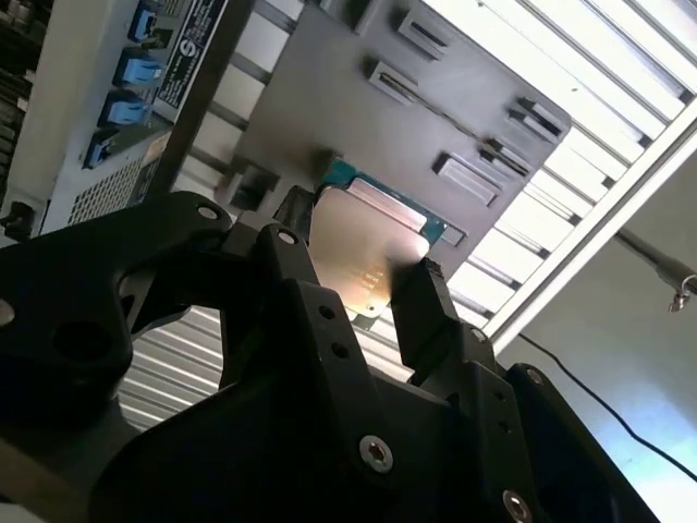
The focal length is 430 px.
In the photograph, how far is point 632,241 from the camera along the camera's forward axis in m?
0.610

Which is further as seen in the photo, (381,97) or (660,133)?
(660,133)

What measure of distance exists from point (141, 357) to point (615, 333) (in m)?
1.550

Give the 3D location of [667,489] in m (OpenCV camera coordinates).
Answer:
(1.455, 1.044, 1.946)

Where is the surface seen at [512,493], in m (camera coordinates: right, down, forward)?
(0.026, 0.037, 0.068)

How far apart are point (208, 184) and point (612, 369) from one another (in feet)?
5.529

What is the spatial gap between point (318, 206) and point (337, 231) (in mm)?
10

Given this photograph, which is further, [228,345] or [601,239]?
[601,239]

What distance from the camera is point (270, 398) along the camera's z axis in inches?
2.94

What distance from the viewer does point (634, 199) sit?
37.2 cm

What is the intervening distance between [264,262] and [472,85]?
28.1cm

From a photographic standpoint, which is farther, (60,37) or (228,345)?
(60,37)

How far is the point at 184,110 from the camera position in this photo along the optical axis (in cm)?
31.1

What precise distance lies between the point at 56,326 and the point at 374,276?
0.319 feet

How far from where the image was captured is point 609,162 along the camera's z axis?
359mm

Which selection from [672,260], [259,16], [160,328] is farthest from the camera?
[672,260]

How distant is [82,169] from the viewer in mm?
195

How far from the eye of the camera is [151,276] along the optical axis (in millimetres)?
86

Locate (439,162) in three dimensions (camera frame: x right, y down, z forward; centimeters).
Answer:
(7.4, -7.9, 34.7)

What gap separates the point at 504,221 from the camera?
38.1cm

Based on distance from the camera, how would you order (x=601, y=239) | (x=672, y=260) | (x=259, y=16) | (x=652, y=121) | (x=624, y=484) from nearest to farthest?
1. (x=624, y=484)
2. (x=259, y=16)
3. (x=652, y=121)
4. (x=601, y=239)
5. (x=672, y=260)

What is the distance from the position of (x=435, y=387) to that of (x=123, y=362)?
7.2 cm

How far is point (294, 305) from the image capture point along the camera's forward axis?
0.085 meters
